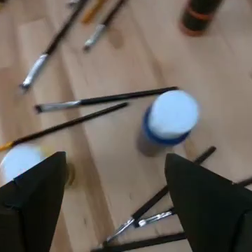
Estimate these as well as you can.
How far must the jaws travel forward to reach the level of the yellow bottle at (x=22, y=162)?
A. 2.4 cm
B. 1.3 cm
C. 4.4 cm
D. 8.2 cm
A.

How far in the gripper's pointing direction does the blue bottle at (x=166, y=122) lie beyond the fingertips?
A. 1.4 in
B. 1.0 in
A.

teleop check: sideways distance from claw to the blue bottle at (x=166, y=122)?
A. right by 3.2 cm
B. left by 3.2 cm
A.

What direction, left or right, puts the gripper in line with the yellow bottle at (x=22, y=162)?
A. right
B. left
B.

